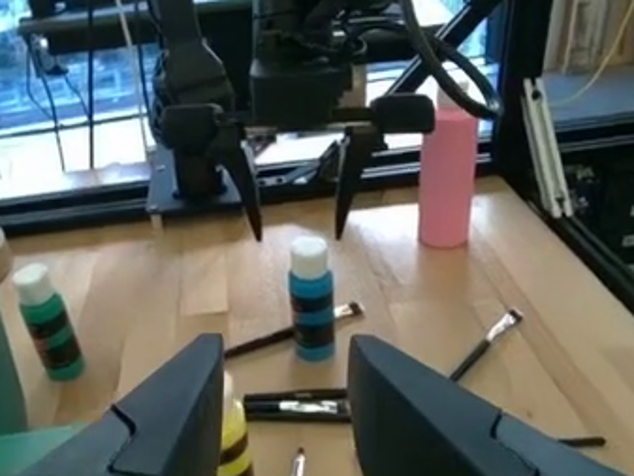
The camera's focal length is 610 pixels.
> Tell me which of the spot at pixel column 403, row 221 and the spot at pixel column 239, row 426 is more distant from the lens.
That's the spot at pixel column 403, row 221.
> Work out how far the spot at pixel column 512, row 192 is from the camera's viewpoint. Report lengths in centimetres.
The depth is 72.0 cm.
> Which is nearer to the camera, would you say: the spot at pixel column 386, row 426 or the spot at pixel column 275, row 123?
The spot at pixel column 386, row 426 is closest.
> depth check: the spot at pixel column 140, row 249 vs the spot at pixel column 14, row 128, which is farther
The more distant is the spot at pixel column 14, row 128.
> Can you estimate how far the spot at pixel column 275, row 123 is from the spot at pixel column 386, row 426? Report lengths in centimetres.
Approximately 32.8 cm.
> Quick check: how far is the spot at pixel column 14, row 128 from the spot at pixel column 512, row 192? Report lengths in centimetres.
The distance is about 292.3 cm.
